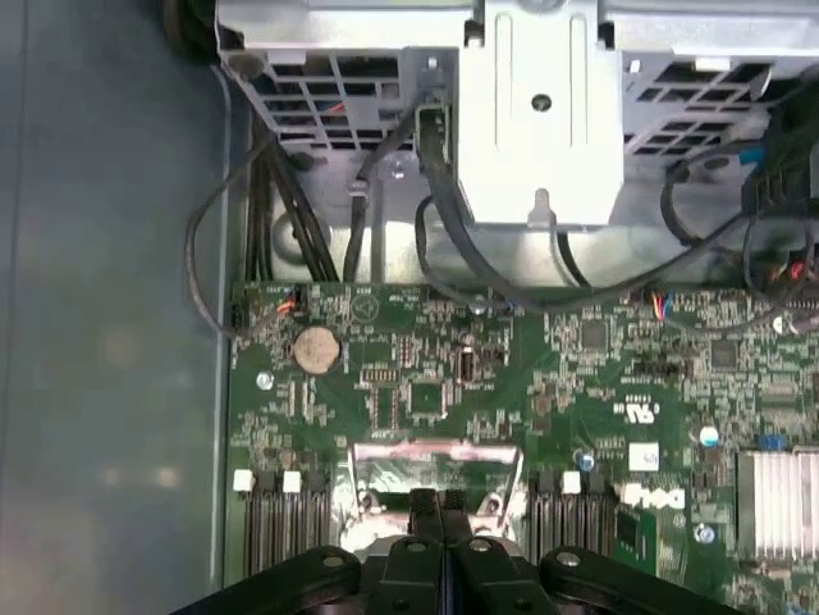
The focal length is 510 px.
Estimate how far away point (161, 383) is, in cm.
17.0
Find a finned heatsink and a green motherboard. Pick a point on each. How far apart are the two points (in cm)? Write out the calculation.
Finned heatsink: pixel (777, 483), depth ≈ 21.1 cm
Green motherboard: pixel (612, 432), depth ≈ 22.3 cm
Offset across the image ≈ 6.8 cm
Depth offset = 22.3 − 21.1 = 1.2 cm
Straight-line distance = √(offset across the image² + depth offset²) = √(6.8² + 1.2²) = 6.9 cm
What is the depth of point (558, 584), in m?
0.103
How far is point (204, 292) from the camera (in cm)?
20.4
